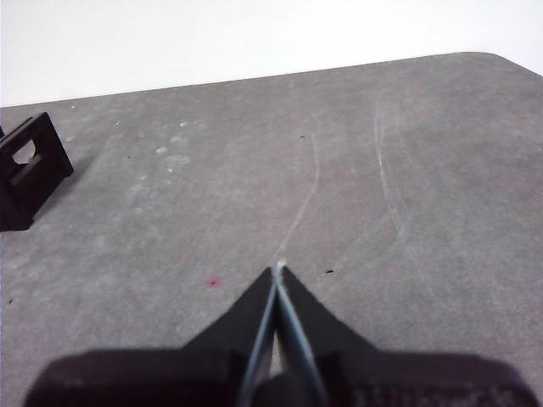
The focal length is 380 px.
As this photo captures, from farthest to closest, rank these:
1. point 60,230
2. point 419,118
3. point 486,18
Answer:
point 486,18 → point 419,118 → point 60,230

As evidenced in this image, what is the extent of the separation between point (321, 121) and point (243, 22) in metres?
0.269

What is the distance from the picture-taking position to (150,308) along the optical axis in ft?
0.923

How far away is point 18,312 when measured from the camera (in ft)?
0.949

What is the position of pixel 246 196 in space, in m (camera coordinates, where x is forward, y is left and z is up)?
(0.391, 0.033, 0.006)

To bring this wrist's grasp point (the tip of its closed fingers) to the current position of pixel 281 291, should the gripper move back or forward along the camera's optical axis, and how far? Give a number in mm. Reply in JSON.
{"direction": "back", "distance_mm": 24}

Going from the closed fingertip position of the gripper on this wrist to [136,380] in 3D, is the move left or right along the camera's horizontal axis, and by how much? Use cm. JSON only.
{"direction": "left", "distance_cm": 1.9}

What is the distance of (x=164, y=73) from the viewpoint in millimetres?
705

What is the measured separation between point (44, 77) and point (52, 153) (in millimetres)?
354

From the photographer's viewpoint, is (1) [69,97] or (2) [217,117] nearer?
(2) [217,117]

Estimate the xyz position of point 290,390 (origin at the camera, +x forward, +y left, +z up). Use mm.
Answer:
(100, -3, -49)

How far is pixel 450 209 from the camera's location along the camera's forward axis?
340 millimetres

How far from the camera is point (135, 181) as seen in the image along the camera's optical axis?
0.439 metres

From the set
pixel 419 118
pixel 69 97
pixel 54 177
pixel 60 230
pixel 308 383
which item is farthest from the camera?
pixel 69 97

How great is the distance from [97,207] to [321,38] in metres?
0.488

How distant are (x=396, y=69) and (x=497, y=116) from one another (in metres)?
0.246

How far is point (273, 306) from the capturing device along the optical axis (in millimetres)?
110

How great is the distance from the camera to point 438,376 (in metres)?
0.054

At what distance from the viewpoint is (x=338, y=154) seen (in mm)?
444

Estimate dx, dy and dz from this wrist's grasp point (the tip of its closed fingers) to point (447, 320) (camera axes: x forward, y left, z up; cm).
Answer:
(11.3, -10.9, -5.1)

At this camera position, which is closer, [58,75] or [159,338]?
[159,338]

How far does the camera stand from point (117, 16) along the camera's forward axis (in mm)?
648

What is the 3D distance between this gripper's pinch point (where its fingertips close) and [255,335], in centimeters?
5.0

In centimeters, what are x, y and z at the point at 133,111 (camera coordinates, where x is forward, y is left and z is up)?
(63.5, 23.9, 15.0)

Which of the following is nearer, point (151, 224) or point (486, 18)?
point (151, 224)

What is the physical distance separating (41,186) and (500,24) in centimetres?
76.4

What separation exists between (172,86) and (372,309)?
60.4 cm
